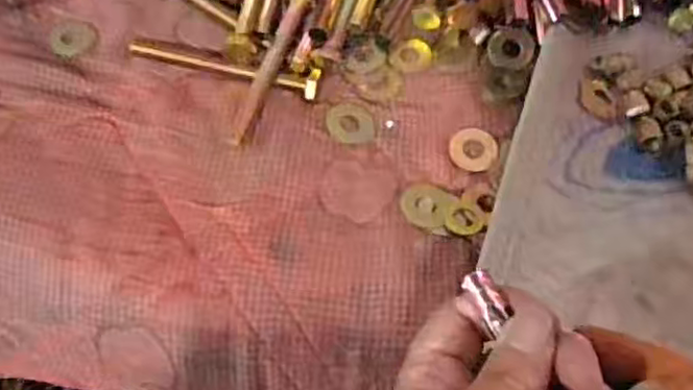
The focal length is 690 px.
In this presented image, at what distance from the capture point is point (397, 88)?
0.368 m

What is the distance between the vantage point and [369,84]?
368 mm

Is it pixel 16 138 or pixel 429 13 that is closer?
pixel 16 138

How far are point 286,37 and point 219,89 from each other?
4.7 cm

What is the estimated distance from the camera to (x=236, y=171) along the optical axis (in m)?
0.332

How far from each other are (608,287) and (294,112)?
0.172m

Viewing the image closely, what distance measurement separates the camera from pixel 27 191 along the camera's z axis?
1.073ft

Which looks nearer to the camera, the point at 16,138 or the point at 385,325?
the point at 385,325

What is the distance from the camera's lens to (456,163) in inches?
13.59

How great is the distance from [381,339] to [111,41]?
22.0 centimetres

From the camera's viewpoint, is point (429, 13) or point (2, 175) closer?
point (2, 175)

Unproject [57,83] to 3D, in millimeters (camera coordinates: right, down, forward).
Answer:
(-150, -58, 359)

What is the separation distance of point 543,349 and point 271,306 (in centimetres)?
12.3

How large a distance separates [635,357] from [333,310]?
0.407ft

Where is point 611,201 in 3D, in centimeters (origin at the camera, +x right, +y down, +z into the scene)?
(12.3, 0.3, 32.0)

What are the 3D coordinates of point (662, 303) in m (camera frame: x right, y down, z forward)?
(0.137, 0.047, 0.298)

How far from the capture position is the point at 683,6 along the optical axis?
372 mm

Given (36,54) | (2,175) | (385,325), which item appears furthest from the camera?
(36,54)

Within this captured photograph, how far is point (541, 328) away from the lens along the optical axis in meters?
0.233

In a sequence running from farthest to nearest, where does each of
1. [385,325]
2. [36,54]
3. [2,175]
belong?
[36,54] → [2,175] → [385,325]

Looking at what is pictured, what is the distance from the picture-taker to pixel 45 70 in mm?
362

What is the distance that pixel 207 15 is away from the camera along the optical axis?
0.389 meters
